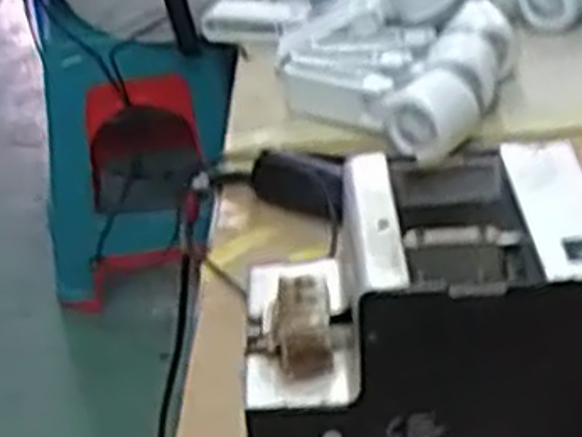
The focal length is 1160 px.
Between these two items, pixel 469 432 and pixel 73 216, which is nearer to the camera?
pixel 469 432

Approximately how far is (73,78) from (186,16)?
34.5 centimetres

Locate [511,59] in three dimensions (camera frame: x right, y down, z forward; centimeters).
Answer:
(19.0, -13.7, 101.6)

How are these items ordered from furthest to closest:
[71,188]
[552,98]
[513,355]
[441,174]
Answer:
[71,188] → [552,98] → [441,174] → [513,355]

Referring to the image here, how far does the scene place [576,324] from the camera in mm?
535

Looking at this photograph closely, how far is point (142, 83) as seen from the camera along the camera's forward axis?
197.2cm

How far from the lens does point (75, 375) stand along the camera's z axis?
2.13 meters

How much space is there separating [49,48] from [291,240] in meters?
1.31

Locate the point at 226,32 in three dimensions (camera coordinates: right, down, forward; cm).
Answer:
(-6.3, -18.1, 112.7)

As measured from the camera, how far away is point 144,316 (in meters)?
2.10

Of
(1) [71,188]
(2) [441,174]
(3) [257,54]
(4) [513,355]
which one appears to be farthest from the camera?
(1) [71,188]

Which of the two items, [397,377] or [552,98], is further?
[552,98]

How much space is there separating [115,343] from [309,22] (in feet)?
3.83

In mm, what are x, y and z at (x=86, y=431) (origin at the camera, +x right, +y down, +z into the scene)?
(-377, 393, 2116)

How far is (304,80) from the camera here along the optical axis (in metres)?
0.97

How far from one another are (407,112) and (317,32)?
192 millimetres

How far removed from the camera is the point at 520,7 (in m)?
1.09

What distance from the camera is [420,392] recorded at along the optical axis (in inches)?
21.82

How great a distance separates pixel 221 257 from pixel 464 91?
0.757 feet

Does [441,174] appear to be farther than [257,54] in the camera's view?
No

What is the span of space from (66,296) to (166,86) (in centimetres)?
45.3

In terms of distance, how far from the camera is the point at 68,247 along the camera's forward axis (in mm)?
2105

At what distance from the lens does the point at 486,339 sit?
1.770 feet
